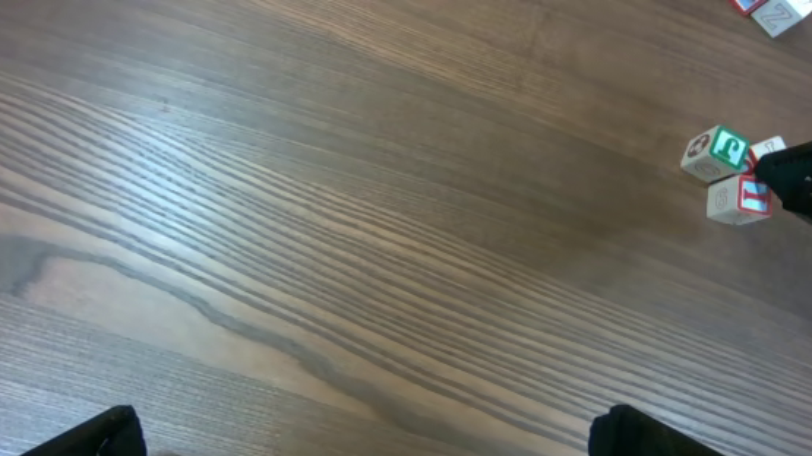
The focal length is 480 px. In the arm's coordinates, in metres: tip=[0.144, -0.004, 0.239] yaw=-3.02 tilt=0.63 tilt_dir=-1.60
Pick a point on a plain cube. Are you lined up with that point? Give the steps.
Plain cube: pixel (741, 195)
Where the gripper would land if lowered straight down: (336, 369)
Error right in the image ≈ 0.305 m
Error up in the image ≈ 0.133 m
Image right, in the arm's axes = (cos(yaw), sin(yaw)) = (cos(-3.02), sin(-3.02)) = (-0.993, -0.121)
Image up, in the arm's axes = (-sin(yaw), cos(yaw)) = (0.121, -0.993)
Move = error right · image right + error up · image up = 0.305 · (-0.993, -0.121) + 0.133 · (0.121, -0.993) = (-0.287, -0.169) m
Target = tip + move = (0.144, -0.004) + (-0.287, -0.169) = (-0.143, -0.173) m
Length of the move = √((-0.287)² + (-0.169)²) = 0.333 m
Lined up (within 0.02 m)? 0.333 ≥ 0.02, so no
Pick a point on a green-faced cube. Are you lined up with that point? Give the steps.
Green-faced cube: pixel (717, 148)
Where the gripper would land if lowered straight down: (336, 369)
Error right in the image ≈ 0.292 m
Error up in the image ≈ 0.171 m
Image right, in the arm's axes = (cos(yaw), sin(yaw)) = (cos(-3.02), sin(-3.02)) = (-0.993, -0.121)
Image up, in the arm's axes = (-sin(yaw), cos(yaw)) = (0.121, -0.993)
Move = error right · image right + error up · image up = 0.292 · (-0.993, -0.121) + 0.171 · (0.121, -0.993) = (-0.269, -0.205) m
Target = tip + move = (0.144, -0.004) + (-0.269, -0.205) = (-0.125, -0.209) m
Length of the move = √((-0.269)² + (-0.205)²) = 0.338 m
Lined up (within 0.02 m)? 0.338 ≥ 0.02, so no
